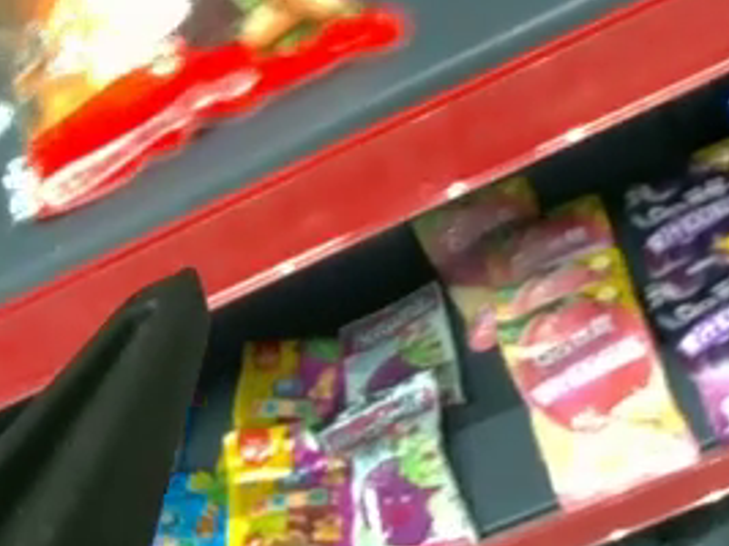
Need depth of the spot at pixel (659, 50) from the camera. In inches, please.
That's 13.2 in.
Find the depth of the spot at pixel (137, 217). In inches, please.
About 15.1 in.
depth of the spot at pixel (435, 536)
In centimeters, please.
Close to 67.1 cm.
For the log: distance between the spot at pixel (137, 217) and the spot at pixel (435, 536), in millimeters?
The distance is about 392 mm.
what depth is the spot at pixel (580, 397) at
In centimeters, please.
Roughly 67.8 cm from the viewpoint.
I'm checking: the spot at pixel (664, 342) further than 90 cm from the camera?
no
